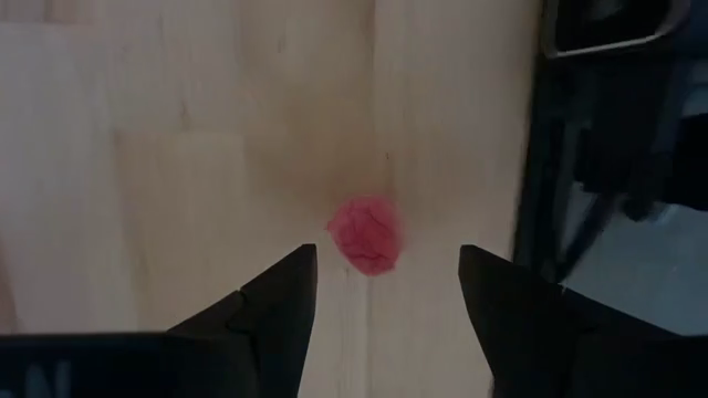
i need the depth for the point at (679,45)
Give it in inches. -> 3.2in from the camera.
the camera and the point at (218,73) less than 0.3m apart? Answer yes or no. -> Yes
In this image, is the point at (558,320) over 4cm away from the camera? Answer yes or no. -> Yes
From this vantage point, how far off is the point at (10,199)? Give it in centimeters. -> The depth is 13.0cm.
